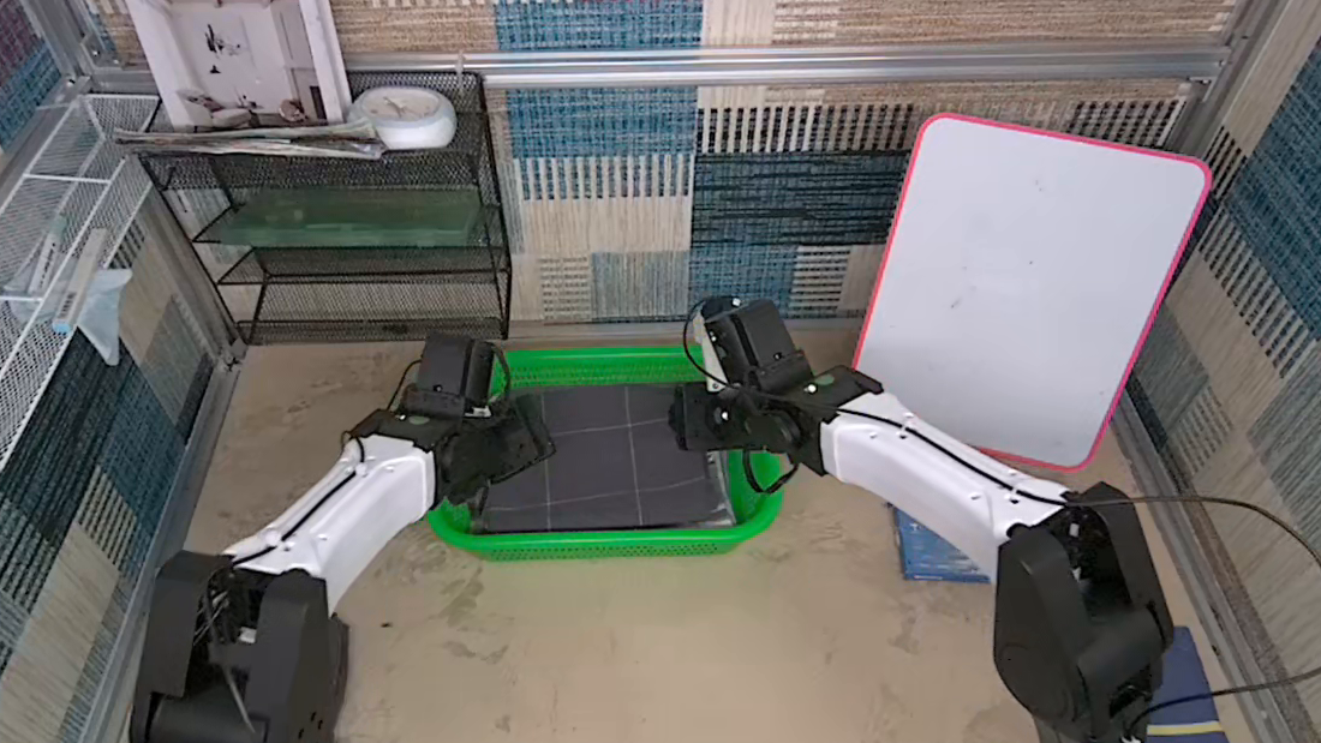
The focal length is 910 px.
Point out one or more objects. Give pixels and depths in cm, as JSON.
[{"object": "black wire shelf", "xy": [405, 245], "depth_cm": 94.8}, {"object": "white round bowl", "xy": [404, 118], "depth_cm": 90.8}, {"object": "Inedia magazine", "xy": [243, 35], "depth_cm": 84.6}]
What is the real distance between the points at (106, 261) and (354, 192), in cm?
32.3
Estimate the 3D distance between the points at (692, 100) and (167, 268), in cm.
66.9
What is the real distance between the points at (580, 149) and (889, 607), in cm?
61.9
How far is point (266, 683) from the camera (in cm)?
48.8
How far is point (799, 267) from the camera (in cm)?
120.3
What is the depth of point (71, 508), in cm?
92.5
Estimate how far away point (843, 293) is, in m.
1.239
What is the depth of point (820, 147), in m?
1.069
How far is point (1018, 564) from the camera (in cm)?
52.8
